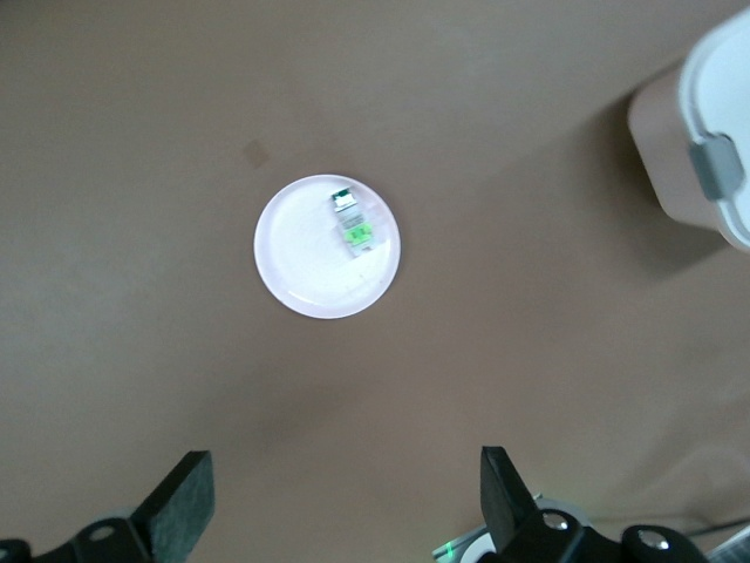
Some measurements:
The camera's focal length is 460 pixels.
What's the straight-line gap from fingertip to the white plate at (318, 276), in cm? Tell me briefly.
45.0 centimetres from the fingertips.
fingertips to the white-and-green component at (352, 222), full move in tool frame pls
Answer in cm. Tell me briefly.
Move 2.3 centimetres left, 10.6 centimetres up and 41.0 centimetres forward.
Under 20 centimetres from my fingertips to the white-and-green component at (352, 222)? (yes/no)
no
